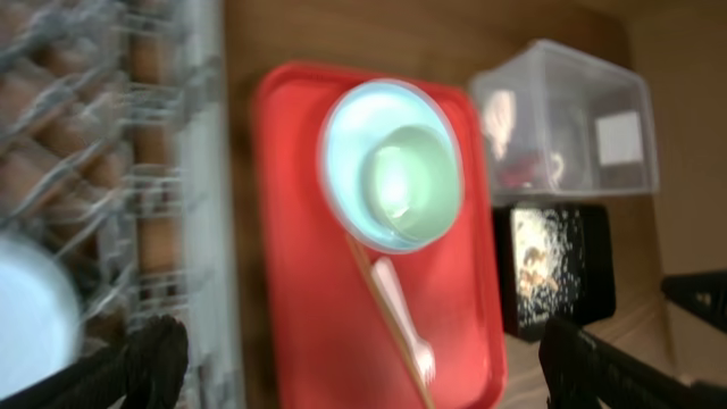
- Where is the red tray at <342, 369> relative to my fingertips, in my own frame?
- Shift 0.021 m to the left, 0.231 m down and 0.183 m forward.
